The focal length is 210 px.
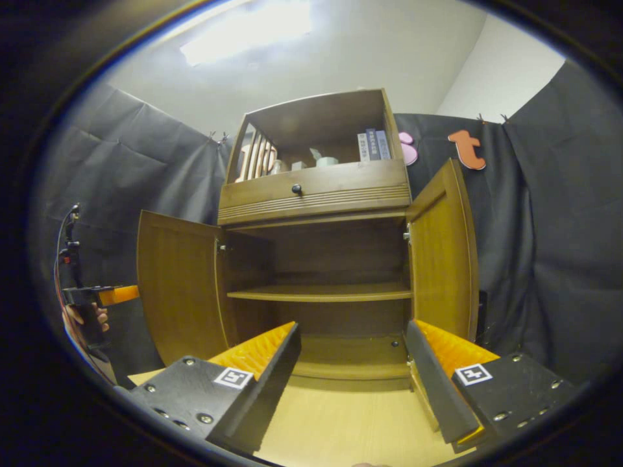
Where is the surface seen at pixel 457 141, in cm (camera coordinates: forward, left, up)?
(78.8, -72.7, 56.5)

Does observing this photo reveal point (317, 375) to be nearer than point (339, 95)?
Yes

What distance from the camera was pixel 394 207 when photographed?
46.9cm

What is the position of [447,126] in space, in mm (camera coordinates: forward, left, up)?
(815, -702, 685)

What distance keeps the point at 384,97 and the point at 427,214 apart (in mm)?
599

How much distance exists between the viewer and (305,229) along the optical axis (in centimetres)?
66.4

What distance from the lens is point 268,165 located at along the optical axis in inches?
38.99

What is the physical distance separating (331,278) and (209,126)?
1971 mm

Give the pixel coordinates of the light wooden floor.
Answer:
(338, 428)

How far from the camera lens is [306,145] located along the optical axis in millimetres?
996

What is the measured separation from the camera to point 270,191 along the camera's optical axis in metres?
0.582

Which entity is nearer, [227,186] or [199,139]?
[227,186]

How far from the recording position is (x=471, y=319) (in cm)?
15.0

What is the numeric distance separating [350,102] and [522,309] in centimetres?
137.9

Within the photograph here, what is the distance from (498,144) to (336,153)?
94.0 cm

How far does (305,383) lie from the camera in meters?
0.532

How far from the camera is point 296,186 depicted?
1.771ft

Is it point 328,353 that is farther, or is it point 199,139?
point 199,139

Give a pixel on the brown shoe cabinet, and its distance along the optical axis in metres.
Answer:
(318, 194), 0.535 metres
